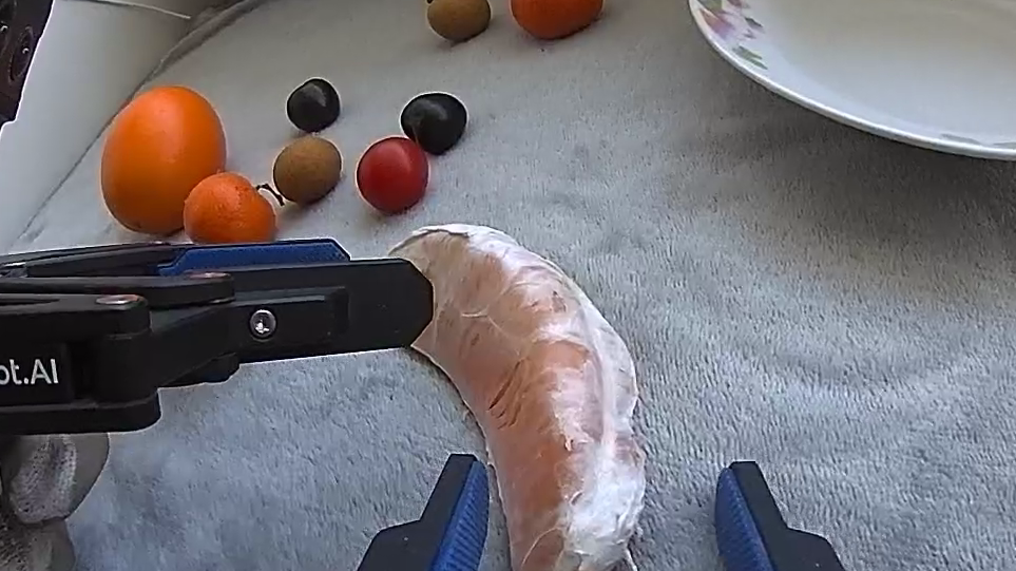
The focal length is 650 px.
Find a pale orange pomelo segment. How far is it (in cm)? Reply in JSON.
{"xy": [535, 361], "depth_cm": 13.2}
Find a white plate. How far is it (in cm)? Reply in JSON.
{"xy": [951, 27], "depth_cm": 20.1}
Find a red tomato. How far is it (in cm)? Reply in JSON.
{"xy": [394, 166], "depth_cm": 20.4}
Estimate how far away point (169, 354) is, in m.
0.086
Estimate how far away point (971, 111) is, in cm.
17.3
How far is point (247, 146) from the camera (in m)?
0.282
